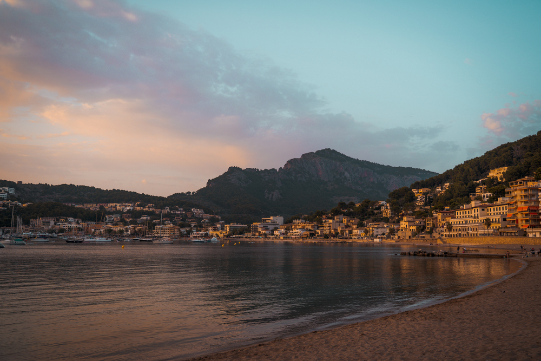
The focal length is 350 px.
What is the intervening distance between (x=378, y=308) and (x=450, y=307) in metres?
3.76

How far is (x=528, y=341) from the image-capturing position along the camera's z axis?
10.7 meters

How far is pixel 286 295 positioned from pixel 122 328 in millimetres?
12057

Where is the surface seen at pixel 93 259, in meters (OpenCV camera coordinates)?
(-29.51, 13.20, 58.75)

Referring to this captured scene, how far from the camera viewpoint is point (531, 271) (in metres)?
33.7

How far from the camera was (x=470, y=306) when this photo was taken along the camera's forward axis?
1814 cm

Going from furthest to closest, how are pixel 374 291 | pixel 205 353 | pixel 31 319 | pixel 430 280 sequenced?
pixel 430 280 > pixel 374 291 > pixel 31 319 > pixel 205 353

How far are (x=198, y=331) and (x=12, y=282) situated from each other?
78.9ft

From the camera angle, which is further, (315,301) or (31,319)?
(315,301)

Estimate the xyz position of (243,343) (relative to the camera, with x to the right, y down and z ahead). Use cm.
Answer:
(-102, 610, 1313)

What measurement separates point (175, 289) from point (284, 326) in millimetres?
14084

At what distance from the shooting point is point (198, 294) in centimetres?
2530

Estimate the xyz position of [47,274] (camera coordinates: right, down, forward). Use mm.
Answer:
(-22985, 9696, 36219)

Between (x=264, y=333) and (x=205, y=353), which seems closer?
(x=205, y=353)

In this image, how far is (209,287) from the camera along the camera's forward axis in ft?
93.6

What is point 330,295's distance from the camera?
81.5ft

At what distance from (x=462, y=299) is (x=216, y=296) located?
15.4 meters

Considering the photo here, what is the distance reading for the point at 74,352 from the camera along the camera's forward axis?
1248 cm

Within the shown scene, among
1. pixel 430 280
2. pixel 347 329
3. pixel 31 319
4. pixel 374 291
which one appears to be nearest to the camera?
pixel 347 329

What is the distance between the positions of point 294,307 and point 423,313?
712cm

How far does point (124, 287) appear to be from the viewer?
93.2ft

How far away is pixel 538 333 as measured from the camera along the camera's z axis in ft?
38.4

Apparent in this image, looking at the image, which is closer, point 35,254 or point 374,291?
point 374,291
